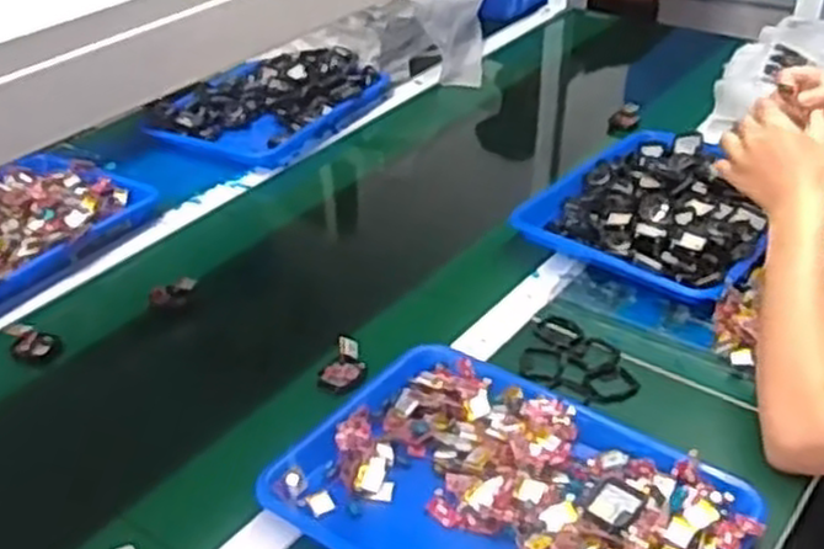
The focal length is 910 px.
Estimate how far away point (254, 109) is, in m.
1.32
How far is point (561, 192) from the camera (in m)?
1.02
